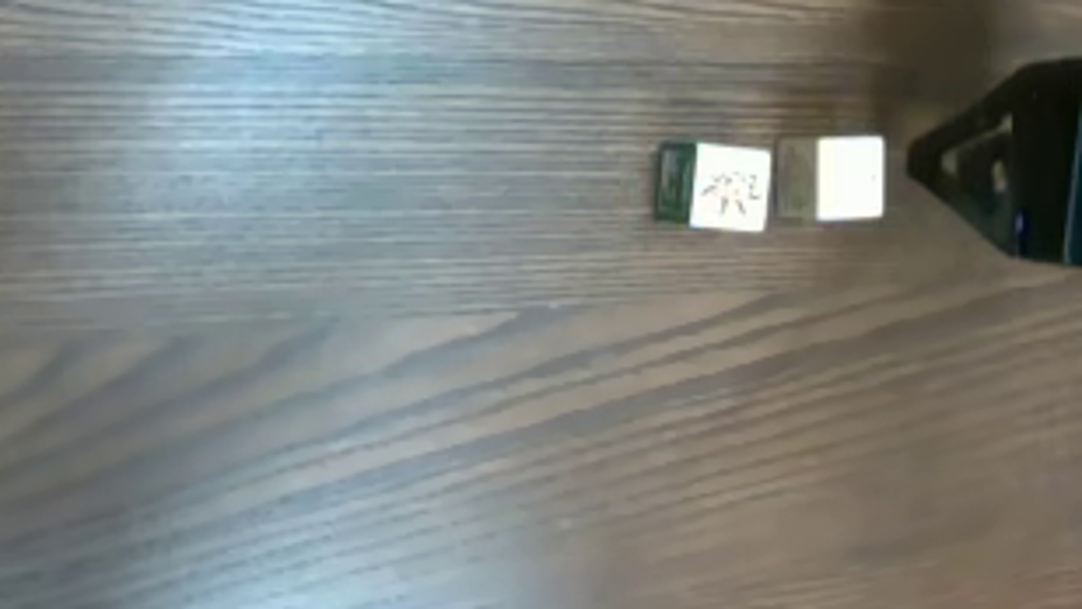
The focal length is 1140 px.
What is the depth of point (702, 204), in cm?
40.3
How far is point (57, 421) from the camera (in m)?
0.359
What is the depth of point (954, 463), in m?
0.494
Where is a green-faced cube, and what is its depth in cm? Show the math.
Pixel: (716, 176)
Endpoints: (656, 181), (767, 192)
Apparent span = sqrt((767 - 656)^2 + (192 - 181)^2) = 112 px
Real span ≈ 4.1 cm
Depth = focal length * real span / apparent span = 1140 * 4.1 / 112 = 41.7 cm
